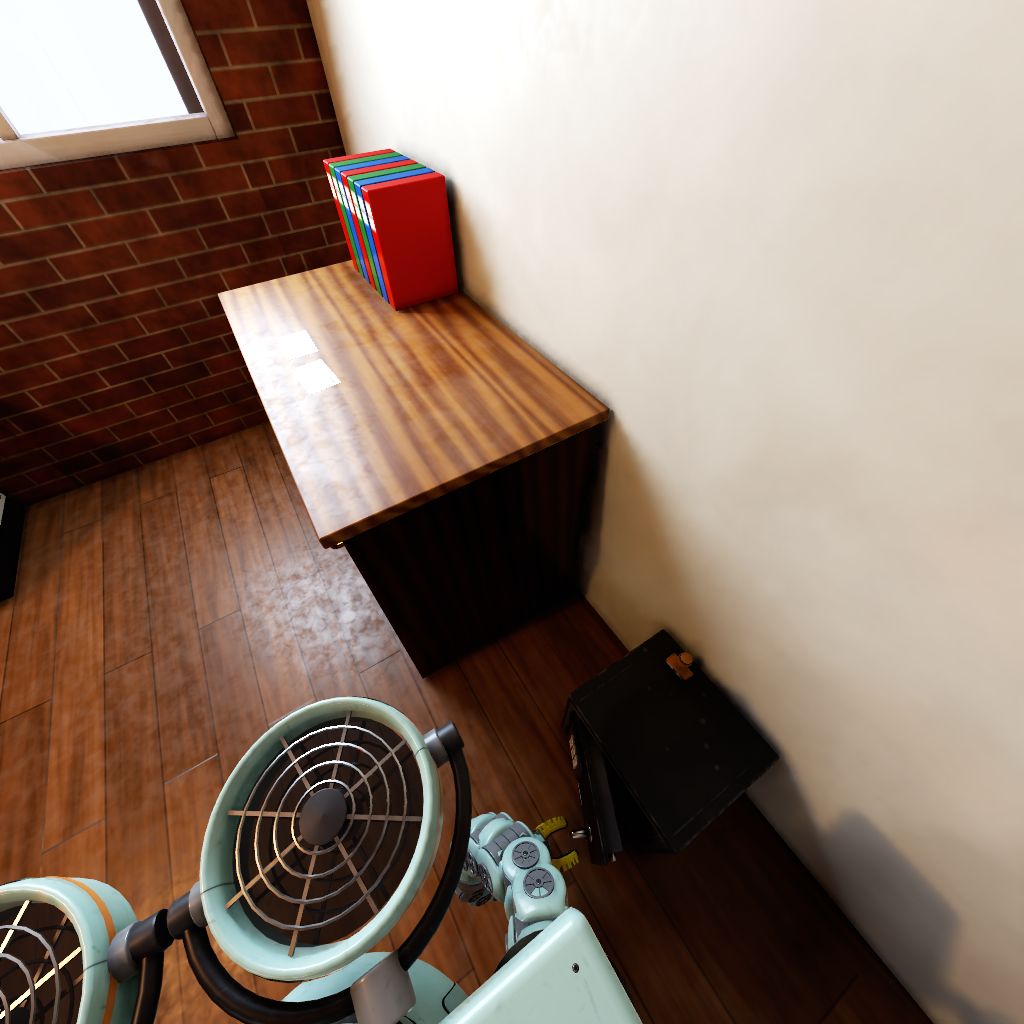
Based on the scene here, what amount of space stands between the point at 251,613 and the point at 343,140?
1.77m

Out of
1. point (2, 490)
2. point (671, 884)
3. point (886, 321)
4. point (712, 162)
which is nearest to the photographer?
point (886, 321)

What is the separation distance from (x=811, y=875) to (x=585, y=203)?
60.80 inches

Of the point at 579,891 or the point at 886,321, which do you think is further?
the point at 579,891

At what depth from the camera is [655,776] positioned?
901 mm

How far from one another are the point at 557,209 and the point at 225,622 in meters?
1.58

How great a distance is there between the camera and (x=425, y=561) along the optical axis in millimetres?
926

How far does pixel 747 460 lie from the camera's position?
2.201ft

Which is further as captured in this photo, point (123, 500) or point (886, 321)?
point (123, 500)

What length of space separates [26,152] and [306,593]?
61.61 inches

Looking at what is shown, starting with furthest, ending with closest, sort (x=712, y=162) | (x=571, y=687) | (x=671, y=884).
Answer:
(x=571, y=687)
(x=671, y=884)
(x=712, y=162)

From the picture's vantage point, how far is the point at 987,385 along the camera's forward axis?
1.324ft

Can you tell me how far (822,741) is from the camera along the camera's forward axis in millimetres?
797

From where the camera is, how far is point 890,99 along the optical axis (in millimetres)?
378

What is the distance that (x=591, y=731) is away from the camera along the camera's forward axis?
96.8 cm

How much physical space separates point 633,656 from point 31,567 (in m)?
2.23

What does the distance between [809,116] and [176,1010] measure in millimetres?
1848

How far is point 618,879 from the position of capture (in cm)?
102.6

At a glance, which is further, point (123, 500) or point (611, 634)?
point (123, 500)

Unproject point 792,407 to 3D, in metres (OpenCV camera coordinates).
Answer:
(0.377, -0.140, 0.573)

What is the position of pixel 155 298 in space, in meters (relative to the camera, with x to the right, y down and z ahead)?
(-1.352, -0.810, 1.618)

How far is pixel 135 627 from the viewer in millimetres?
1472

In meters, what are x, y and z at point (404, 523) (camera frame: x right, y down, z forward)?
(-0.204, 0.022, 0.808)
